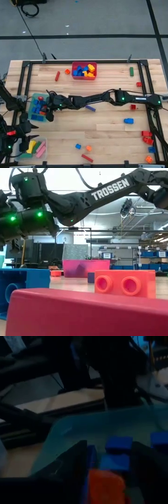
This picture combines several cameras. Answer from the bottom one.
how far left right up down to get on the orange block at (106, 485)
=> Left: 0.2 cm; down: 4.1 cm
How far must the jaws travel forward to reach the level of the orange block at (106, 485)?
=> 0.6 cm
